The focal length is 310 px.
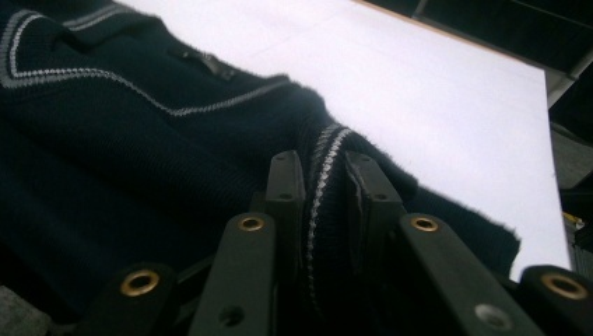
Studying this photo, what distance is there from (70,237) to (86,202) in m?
0.019

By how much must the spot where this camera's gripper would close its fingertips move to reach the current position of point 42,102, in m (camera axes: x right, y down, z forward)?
(-0.131, -0.038, 0.033)

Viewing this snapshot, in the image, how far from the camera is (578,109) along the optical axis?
5.313ft

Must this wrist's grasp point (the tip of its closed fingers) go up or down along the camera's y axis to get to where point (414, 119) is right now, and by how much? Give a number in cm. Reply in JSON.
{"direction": "up", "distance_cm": 4.9}

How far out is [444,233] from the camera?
6.8cm

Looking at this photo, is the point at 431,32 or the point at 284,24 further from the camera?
the point at 431,32

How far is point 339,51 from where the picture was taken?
1.106 feet

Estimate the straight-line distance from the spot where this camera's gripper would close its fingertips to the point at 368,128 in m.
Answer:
0.147

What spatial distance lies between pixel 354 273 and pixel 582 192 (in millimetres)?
1445

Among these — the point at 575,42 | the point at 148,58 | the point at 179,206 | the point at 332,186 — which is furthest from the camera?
the point at 575,42

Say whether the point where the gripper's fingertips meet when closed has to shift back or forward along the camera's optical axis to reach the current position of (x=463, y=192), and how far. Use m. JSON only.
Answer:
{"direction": "forward", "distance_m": 0.100}

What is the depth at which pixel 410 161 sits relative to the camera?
225 millimetres

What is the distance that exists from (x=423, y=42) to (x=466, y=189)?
27.5 cm

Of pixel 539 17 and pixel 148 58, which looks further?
pixel 539 17

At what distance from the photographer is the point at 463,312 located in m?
0.048

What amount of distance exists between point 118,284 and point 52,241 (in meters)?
0.079

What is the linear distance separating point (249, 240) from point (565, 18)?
1.795 m

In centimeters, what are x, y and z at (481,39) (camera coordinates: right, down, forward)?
(90.8, -62.5, 147.4)

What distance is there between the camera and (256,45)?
1.014 ft

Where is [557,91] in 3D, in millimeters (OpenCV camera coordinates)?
(1214, -353, 1402)

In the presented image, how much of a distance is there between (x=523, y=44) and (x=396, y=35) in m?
1.406

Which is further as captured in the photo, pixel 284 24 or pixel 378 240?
pixel 284 24

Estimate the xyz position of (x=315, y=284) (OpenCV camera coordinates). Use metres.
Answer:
(0.006, 0.033, 0.087)

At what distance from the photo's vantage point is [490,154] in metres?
0.252

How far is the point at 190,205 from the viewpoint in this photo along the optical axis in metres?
0.130

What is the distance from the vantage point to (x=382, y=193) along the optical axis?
7.9cm

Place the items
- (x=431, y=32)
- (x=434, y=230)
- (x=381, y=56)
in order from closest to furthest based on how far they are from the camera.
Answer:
(x=434, y=230) < (x=381, y=56) < (x=431, y=32)
